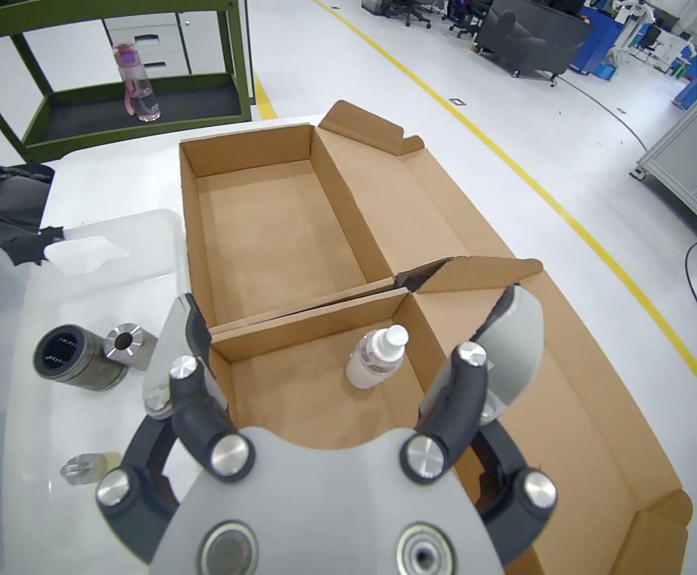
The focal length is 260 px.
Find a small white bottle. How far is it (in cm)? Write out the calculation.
Position in the image: (378, 356)
Edges: (358, 342), (398, 369)
Apparent span = √((398 - 358)² + (369 - 342)²) = 48 px
Real span ≈ 4.0 cm
Depth = focal length × real span / apparent span = 260 × 4.0 / 48 = 21.7 cm
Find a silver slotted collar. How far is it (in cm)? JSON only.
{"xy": [127, 345], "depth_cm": 26.2}
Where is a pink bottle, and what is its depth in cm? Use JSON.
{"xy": [138, 81], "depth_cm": 75.2}
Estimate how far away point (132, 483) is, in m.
0.064
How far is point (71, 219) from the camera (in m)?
0.381
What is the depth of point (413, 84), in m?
2.127
